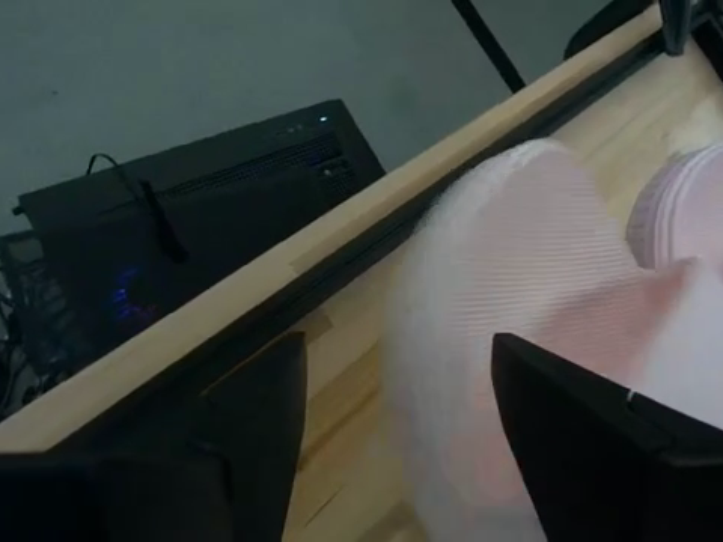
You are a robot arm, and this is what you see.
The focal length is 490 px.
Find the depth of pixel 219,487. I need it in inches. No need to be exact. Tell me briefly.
Pixel 219,487 is at a depth of 2 inches.
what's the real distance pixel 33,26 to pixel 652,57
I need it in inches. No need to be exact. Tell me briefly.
Pixel 652,57 lies at a distance from pixel 33,26 of about 50 inches.
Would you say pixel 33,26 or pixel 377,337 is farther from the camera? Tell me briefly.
In this photo, of pixel 33,26 and pixel 377,337, the more distant one is pixel 33,26.
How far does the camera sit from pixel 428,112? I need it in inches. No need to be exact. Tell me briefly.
From where the picture was taken, pixel 428,112 is about 59 inches away.
